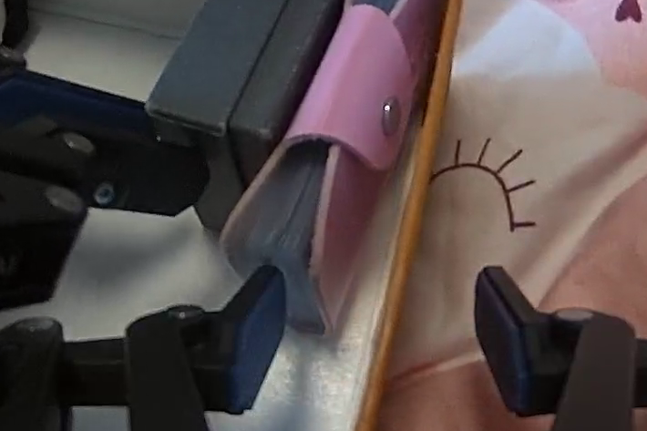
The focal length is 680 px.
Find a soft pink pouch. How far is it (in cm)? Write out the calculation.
Pixel: (304, 215)
Endpoints: (293, 117), (398, 156)
Span in pixels = √((398 − 293)² + (156 − 117)²) = 112 px
Real span ≈ 2.8 cm
Distance = focal length × real span / span in pixels = 680 × 2.8 / 112 = 17.0 cm
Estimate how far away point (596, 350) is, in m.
0.086
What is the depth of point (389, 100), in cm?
17.5
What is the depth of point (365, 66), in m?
0.176
